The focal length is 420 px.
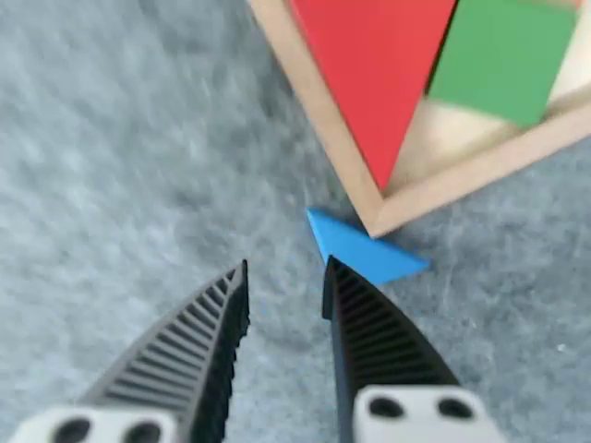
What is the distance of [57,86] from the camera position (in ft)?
0.48

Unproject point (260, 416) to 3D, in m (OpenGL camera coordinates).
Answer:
(-0.014, -0.081, -0.174)

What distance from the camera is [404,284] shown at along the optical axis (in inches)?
6.19

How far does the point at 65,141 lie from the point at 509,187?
0.16m

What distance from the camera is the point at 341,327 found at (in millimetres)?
97

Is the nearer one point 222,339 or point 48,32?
point 222,339

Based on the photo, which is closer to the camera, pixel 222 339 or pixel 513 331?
pixel 222 339

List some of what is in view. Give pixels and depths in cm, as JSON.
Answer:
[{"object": "light blue triangle", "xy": [365, 251], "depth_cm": 14.9}]

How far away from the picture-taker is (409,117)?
13.2cm

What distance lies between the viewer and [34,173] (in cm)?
15.3

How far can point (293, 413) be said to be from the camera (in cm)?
17.3

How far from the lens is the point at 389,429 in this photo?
68 millimetres

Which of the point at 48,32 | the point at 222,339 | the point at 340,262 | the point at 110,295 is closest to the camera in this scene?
the point at 222,339

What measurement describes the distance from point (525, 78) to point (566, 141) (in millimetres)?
25

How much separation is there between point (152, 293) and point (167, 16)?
0.327 feet

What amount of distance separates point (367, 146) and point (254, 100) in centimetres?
4.3

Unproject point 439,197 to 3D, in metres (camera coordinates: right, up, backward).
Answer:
(0.049, 0.008, -0.139)

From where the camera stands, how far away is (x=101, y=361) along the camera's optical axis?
0.560 ft
